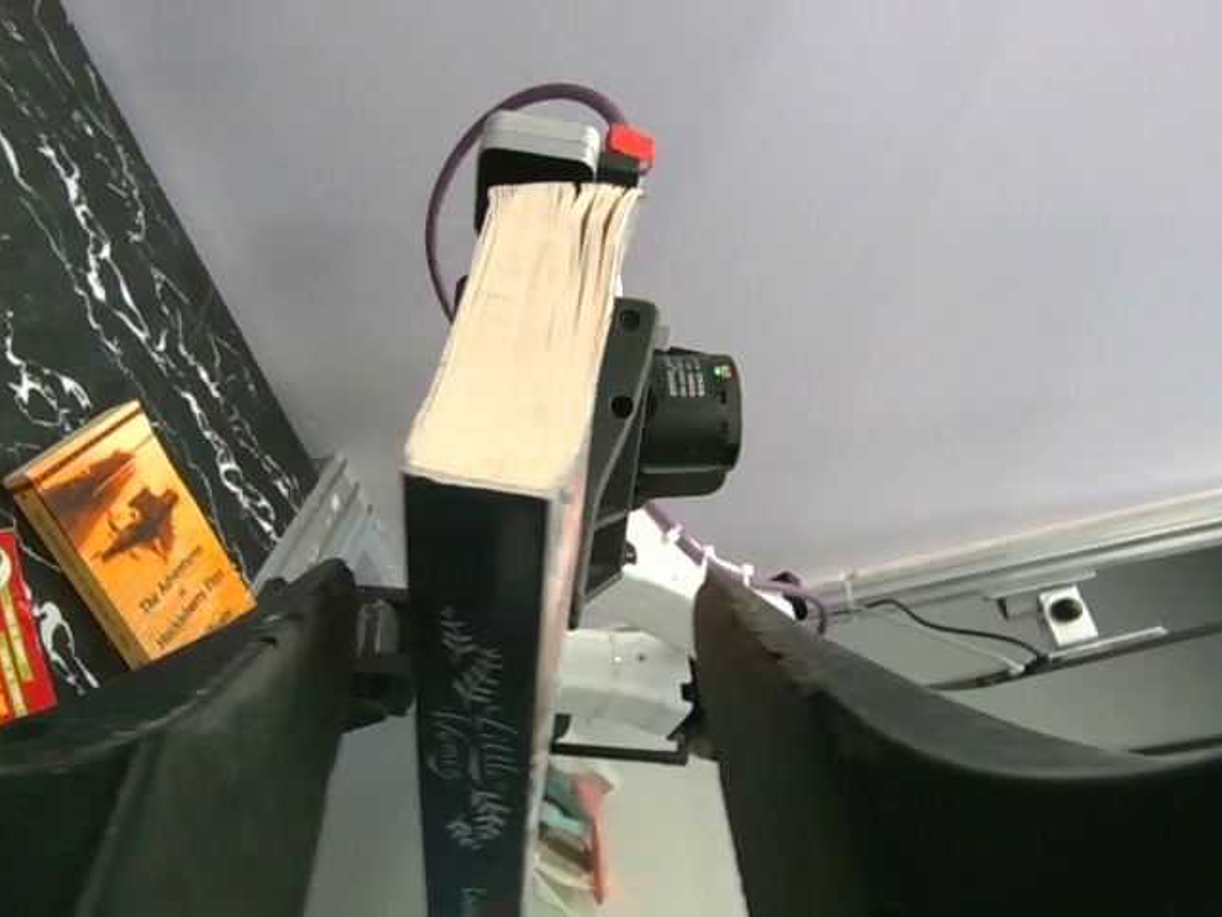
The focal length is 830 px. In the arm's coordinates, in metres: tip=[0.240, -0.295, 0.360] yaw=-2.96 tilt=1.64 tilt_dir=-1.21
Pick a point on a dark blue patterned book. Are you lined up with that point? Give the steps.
Dark blue patterned book: pixel (495, 469)
Going straight down, the gripper lands: left of the picture
Error right in the picture: about -0.036 m, after correcting for the viewing angle (in raw pixels, the point is right of the landing spot)
Error up in the picture: about -0.018 m
Picture right, in the arm's axes = (cos(yaw), sin(yaw)) = (cos(-2.96), sin(-2.96)) = (-0.984, -0.181)
Picture up, in the arm's axes = (-sin(yaw), cos(yaw)) = (0.181, -0.984)
Move = error right * picture right + error up * picture up = -0.036 * (-0.984, -0.181) + (-0.018) * (0.181, -0.984) = (0.032, 0.024) m
Target = tip + move = (0.240, -0.295) + (0.032, 0.024) = (0.272, -0.271) m
Length of the move = sqrt(0.032^2 + 0.024^2) = 0.040 m
Lined up (within 0.02 m)? 0.040 >= 0.02, so no
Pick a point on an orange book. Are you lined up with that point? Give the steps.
Orange book: pixel (100, 495)
Going straight down, the gripper lands: left of the picture
Error right in the picture: about 0.109 m
Error up in the picture: about 0.269 m
Picture right, in the arm's axes = (cos(yaw), sin(yaw)) = (cos(-2.96), sin(-2.96)) = (-0.984, -0.181)
Picture up, in the arm's axes = (-sin(yaw), cos(yaw)) = (0.181, -0.984)
Move = error right * picture right + error up * picture up = 0.109 * (-0.984, -0.181) + 0.269 * (0.181, -0.984) = (-0.059, -0.284) m
Target = tip + move = (0.240, -0.295) + (-0.059, -0.284) = (0.181, -0.579) m
Length of the move = sqrt((-0.059)^2 + (-0.284)^2) = 0.290 m
Lined up (within 0.02 m)? 0.290 >= 0.02, so no
